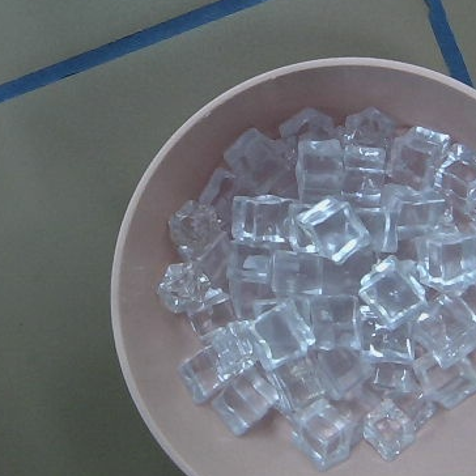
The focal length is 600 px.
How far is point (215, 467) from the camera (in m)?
0.267
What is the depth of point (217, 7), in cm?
35.4
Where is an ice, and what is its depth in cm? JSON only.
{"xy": [331, 222], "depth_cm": 26.3}
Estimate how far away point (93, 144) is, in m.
0.358
